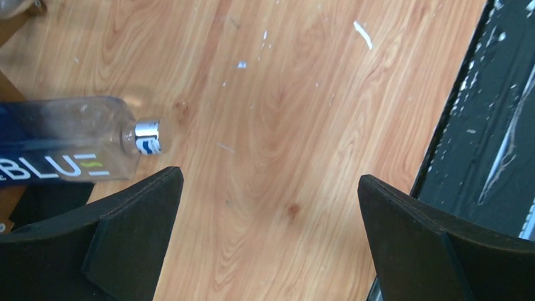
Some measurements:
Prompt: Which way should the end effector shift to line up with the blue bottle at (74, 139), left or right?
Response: Left.

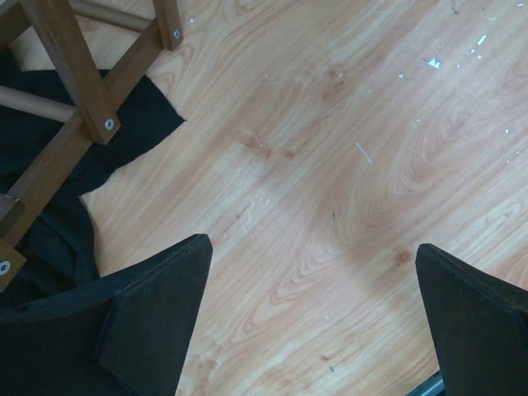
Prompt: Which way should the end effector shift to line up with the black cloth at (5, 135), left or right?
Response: Left.

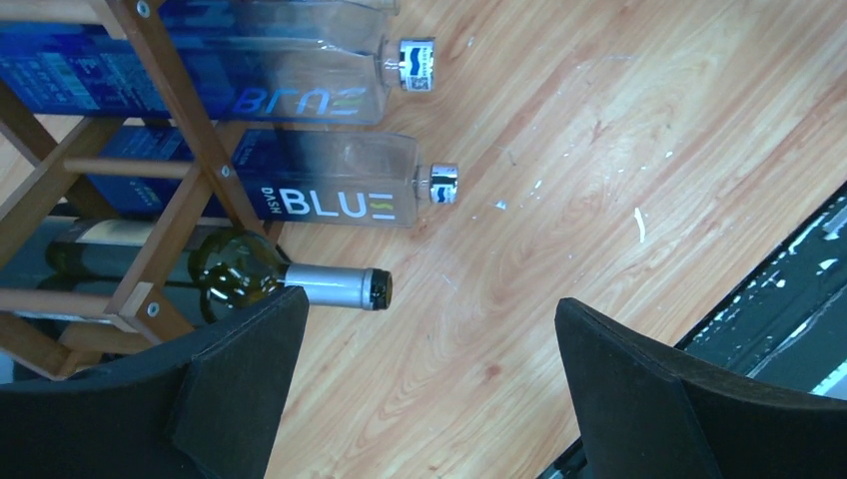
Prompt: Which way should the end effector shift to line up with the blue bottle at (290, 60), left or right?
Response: Left.

